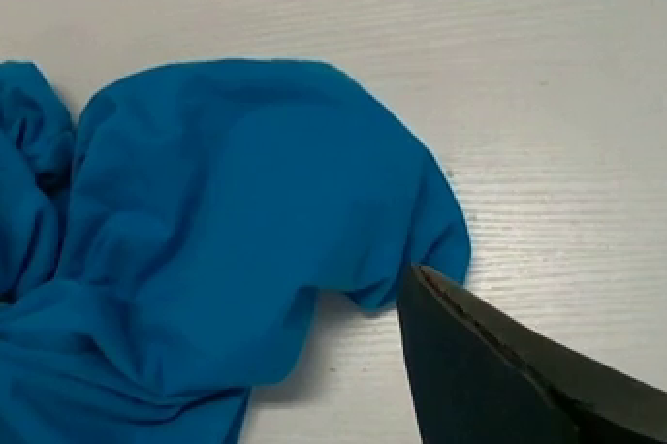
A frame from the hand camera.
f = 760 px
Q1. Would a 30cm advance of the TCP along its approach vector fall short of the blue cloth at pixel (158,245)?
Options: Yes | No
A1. No

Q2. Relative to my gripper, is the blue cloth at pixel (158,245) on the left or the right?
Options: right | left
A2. left

